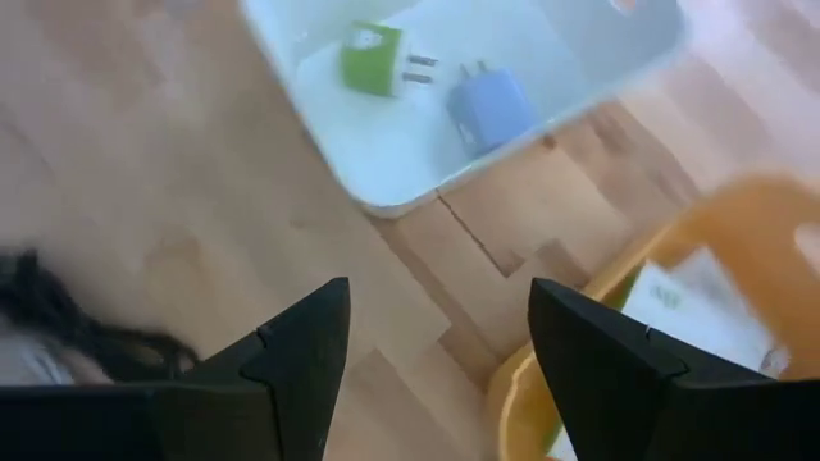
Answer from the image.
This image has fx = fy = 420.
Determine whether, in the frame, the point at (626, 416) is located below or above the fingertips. The point at (626, 416) appears below the fingertips in the frame.
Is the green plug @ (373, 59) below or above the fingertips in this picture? The green plug @ (373, 59) appears above the fingertips in the picture.
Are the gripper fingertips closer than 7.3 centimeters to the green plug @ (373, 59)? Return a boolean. false
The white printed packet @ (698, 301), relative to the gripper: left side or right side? Right, no doubt.
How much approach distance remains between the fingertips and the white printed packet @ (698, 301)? The white printed packet @ (698, 301) is 4.9 inches ahead.
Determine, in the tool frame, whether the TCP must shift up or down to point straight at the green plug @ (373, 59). To aim directly at the green plug @ (373, 59), the end effector must shift, in its own frame, up.
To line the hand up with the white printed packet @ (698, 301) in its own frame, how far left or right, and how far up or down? To line the gripper up with the white printed packet @ (698, 301) in its own frame, it should move 6.5 inches to the right and 2.8 inches down.
